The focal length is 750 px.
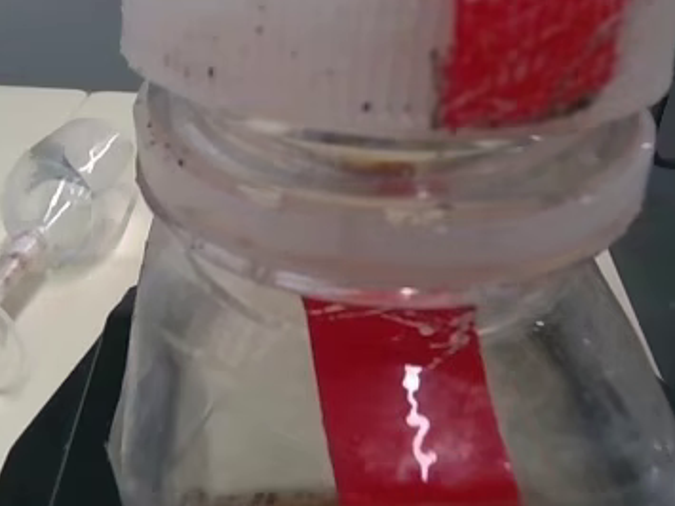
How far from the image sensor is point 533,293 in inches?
2.60

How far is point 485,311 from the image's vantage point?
64 millimetres

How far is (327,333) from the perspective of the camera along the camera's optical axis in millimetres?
62

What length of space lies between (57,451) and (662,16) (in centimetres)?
6.3

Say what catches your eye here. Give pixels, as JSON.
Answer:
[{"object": "clear stemmed wine glass", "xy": [18, 261]}]

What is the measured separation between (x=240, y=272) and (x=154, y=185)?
1.1 centimetres

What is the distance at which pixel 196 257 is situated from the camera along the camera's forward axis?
0.065 meters

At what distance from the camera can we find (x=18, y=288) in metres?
0.393

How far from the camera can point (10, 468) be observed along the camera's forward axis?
6.4 cm

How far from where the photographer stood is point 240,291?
0.208ft

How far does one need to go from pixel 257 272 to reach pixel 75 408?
2.3 centimetres

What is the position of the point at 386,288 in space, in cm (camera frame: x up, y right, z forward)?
(-0.3, 0.4, 6.0)

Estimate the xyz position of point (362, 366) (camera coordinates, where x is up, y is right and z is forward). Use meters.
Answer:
(-0.009, 0.002, 0.061)

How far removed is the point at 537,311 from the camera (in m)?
0.067

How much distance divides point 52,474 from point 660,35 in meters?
0.063
